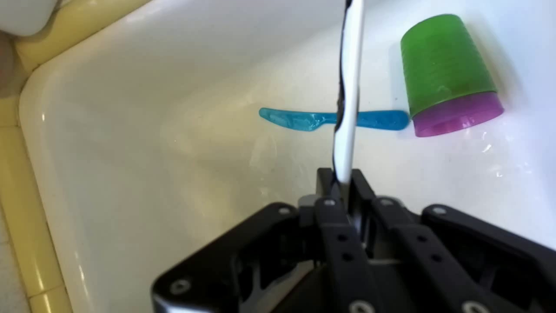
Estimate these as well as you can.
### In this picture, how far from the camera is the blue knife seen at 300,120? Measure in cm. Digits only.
38.6

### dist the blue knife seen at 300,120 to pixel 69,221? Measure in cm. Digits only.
25.9

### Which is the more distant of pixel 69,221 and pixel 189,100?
pixel 189,100

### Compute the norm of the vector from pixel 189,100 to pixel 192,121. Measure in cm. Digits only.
3.0

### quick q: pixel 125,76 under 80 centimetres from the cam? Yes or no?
Yes.

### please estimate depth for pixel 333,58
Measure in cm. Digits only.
37.3

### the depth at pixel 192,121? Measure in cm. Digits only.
42.3

